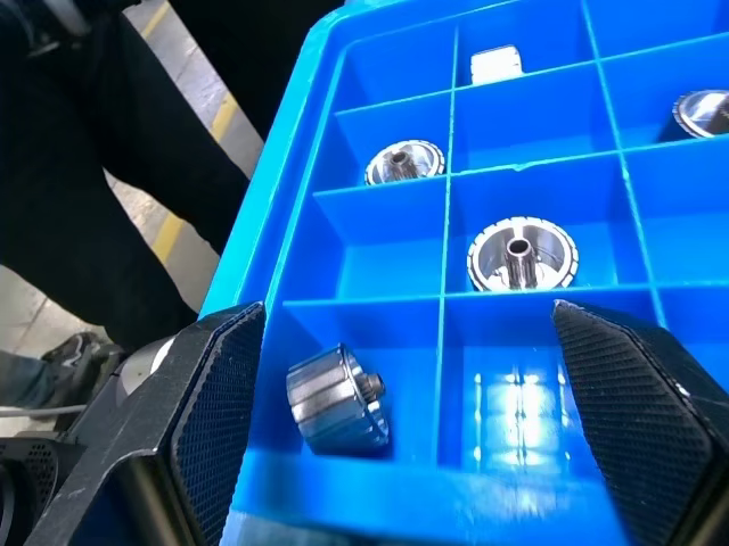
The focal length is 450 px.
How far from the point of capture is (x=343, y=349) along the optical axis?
13.1cm

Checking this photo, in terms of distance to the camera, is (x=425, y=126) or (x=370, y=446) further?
(x=425, y=126)

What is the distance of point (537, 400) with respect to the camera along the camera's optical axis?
133mm

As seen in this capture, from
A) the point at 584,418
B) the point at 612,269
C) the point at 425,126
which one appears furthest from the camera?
the point at 425,126

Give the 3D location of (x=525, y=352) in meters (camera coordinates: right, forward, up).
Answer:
(0.053, 0.141, -0.025)

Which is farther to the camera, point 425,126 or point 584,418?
point 425,126

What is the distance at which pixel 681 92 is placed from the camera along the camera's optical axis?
0.153 metres

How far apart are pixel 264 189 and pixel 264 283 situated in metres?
0.037

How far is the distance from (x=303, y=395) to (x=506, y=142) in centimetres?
12.8

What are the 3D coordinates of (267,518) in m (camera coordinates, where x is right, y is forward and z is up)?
(-0.020, 0.102, -0.056)

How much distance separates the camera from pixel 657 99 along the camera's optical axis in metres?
0.156

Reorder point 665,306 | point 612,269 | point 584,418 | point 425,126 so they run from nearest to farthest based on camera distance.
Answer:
point 584,418
point 665,306
point 612,269
point 425,126

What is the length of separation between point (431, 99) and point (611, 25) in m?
0.077

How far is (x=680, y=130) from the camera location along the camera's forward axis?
14.2 centimetres

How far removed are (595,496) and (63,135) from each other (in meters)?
0.630

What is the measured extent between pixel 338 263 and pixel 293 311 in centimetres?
4.0

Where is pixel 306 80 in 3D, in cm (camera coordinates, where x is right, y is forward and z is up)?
(-2.1, 19.2, 8.3)

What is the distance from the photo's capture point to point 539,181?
0.145 metres

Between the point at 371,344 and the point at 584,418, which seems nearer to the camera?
the point at 584,418

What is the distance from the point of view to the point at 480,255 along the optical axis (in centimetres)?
14.7

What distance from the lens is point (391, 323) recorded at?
142mm

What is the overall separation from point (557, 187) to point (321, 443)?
108 millimetres

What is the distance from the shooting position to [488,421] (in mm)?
134
